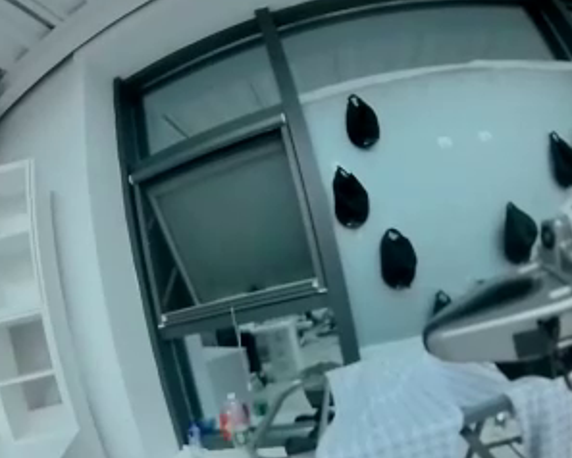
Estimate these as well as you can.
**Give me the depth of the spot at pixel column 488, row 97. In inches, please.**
50.6 inches

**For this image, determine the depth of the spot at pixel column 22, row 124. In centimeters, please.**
142.0 centimeters

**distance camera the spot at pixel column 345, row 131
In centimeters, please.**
137.4 centimeters

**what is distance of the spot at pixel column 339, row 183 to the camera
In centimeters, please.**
127.7 centimeters

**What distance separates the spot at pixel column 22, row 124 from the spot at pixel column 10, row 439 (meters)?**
1.727 meters

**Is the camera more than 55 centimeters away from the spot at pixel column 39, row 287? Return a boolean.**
true

